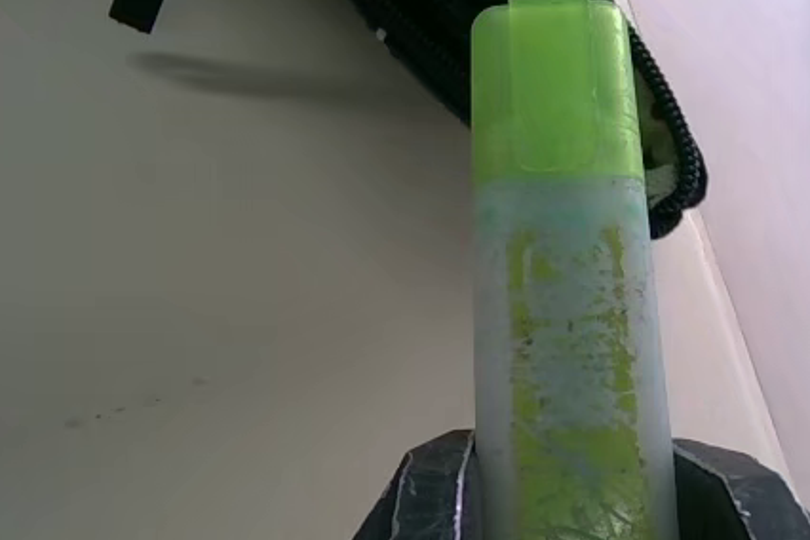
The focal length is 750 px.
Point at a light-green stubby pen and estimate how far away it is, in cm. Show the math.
Position in the image: (559, 301)
Edges: (475, 416), (665, 412)
Size in pixels = sqrt((665 - 475)**2 + (416 - 412)**2) = 190 px
Actual size ~ 2.2 cm
Depth = focal length * actual size / size in pixels = 750 * 2.2 / 190 = 8.7 cm
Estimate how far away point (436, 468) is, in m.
0.08
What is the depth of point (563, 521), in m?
0.08
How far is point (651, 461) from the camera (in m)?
0.09
